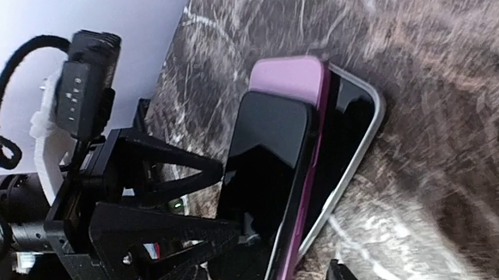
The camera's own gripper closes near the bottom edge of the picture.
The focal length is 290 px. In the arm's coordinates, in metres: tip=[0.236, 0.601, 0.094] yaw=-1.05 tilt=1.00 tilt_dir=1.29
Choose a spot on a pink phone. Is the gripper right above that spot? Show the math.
Pink phone: pixel (301, 77)
Going straight down, the gripper lands at: (367, 246)
Offset right in the image ~ -0.025 m
Offset up in the image ~ 0.094 m
Image right, in the arm's axes = (cos(yaw), sin(yaw)) = (cos(-1.05), sin(-1.05)) = (0.498, -0.867)
Image up, in the arm's axes = (-sin(yaw), cos(yaw)) = (0.867, 0.498)
Move = offset right * image right + offset up * image up = -0.025 * (0.498, -0.867) + 0.094 * (0.867, 0.498) = (0.069, 0.068) m
New position = tip + move = (0.236, 0.601) + (0.069, 0.068) = (0.305, 0.669) m
Distance to move = sqrt(0.069**2 + 0.068**2) = 0.097 m
Lined up (within 0.02 m)? 0.097 >= 0.02, so no
